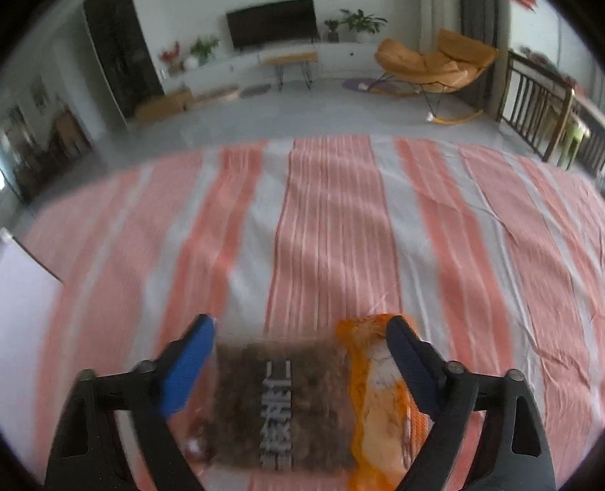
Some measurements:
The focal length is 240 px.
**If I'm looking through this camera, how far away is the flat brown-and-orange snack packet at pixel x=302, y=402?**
10.7 cm

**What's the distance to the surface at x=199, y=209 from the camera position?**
23.0 cm

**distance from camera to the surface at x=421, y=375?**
6.9 cm

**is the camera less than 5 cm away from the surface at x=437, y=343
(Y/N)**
N

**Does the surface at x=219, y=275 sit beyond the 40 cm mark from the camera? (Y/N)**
N

